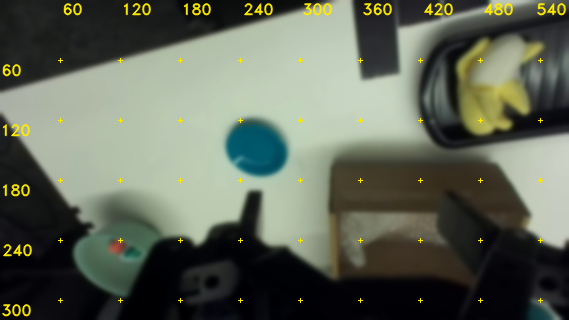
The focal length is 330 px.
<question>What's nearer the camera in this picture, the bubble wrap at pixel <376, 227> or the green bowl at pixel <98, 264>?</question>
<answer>the bubble wrap</answer>
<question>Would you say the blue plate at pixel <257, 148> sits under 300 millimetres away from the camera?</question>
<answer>no</answer>
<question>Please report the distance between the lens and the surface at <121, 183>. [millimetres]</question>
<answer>605 millimetres</answer>
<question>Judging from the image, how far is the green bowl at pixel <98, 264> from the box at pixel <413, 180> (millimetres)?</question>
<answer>603 millimetres</answer>
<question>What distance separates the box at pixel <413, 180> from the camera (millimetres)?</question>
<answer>455 millimetres</answer>
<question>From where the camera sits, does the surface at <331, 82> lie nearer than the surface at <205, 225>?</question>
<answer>yes</answer>
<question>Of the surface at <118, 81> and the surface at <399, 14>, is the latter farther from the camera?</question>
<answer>no</answer>
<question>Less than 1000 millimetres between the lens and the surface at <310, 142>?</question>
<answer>yes</answer>
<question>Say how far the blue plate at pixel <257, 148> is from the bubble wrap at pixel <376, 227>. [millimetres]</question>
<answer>221 millimetres</answer>
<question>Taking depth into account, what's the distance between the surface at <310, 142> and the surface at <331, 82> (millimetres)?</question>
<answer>100 millimetres</answer>
